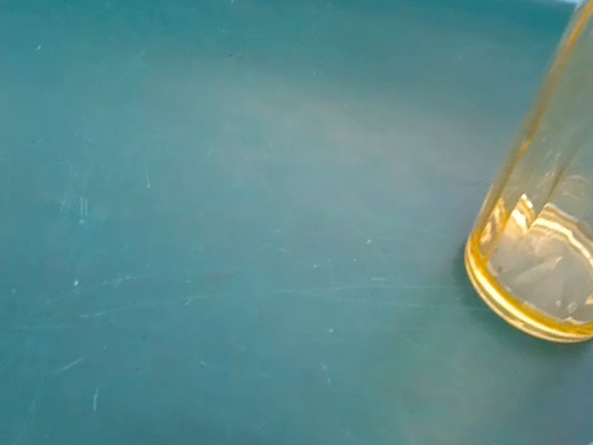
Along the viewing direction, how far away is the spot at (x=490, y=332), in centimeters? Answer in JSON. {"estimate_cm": 21.2}
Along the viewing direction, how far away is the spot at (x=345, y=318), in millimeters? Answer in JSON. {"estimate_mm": 202}
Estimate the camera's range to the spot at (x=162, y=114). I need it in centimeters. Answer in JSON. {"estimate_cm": 25.1}
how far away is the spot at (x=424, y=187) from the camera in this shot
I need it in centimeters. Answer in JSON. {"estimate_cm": 25.6}
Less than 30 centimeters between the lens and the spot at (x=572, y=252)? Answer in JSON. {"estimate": true}
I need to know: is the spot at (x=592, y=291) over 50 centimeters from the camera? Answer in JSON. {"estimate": false}
